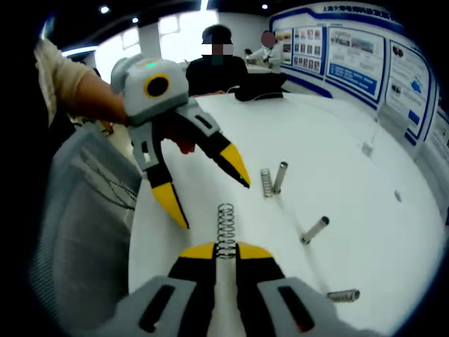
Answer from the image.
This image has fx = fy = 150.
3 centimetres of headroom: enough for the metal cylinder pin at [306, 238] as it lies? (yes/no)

No.

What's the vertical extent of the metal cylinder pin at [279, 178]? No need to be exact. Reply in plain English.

Its top is 6 centimetres up.

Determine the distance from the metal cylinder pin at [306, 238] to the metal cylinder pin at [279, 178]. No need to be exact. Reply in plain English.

9 centimetres

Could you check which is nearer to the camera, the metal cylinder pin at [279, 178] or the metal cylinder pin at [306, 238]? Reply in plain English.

Looks like the metal cylinder pin at [306, 238].

